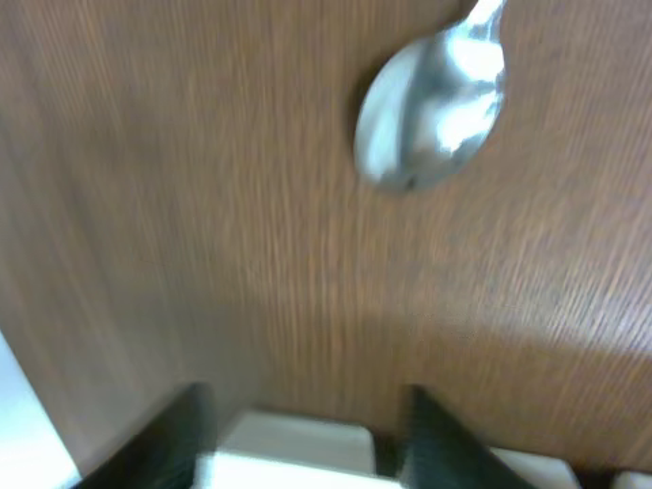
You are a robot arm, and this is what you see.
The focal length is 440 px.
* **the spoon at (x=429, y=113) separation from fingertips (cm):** 11.1
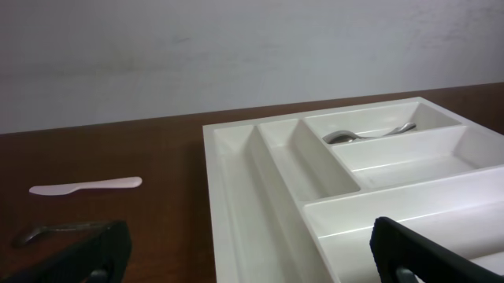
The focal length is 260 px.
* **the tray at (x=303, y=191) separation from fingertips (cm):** 27.8
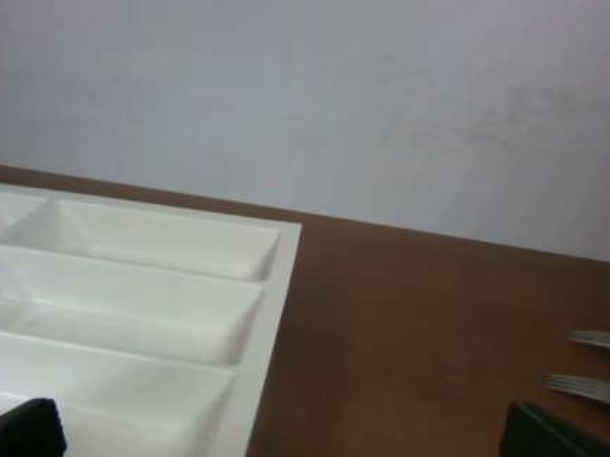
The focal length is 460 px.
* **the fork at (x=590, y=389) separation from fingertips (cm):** 36.4
